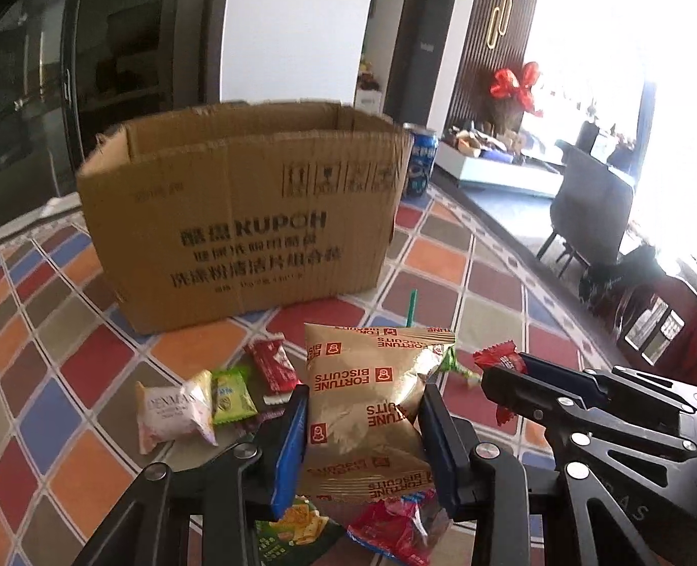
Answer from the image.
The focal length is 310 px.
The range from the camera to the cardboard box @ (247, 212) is 19.4 centimeters.
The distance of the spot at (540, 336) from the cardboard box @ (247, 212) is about 29.6 centimeters.
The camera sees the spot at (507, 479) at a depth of 5.6 centimeters.
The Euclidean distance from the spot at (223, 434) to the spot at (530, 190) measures 310.1 centimeters.
